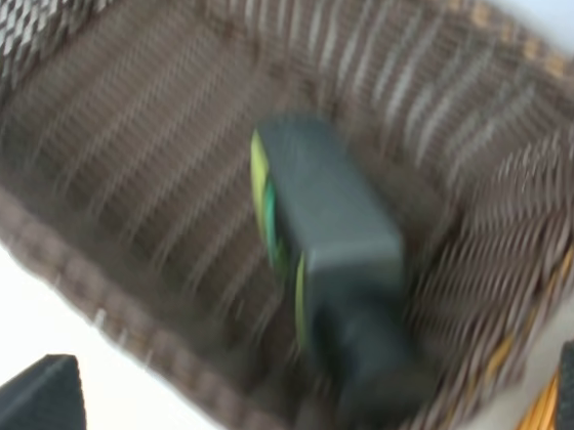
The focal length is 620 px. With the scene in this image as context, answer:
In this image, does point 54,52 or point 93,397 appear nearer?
point 93,397

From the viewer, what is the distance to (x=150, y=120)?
1.162ft

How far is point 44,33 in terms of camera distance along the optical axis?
1.189 ft

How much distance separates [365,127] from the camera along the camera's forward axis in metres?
0.354

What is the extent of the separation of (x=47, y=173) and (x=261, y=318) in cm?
14.1

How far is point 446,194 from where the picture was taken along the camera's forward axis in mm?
345

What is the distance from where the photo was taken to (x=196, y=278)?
0.328 meters

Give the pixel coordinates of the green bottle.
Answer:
(326,239)

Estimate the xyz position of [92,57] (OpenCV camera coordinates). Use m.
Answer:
(-0.112, -0.091, 0.364)

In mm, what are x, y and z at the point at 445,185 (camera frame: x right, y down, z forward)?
(89, -16, 345)

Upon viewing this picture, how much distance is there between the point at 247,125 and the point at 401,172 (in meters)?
0.092

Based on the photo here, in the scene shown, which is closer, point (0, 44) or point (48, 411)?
point (48, 411)

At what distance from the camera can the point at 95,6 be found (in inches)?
14.57

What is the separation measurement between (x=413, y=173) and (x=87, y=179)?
0.181 metres

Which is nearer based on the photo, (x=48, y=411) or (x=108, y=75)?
(x=48, y=411)

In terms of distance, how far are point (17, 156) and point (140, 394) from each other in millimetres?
149

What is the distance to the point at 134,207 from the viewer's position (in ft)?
1.112

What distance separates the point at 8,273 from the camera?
0.316 metres
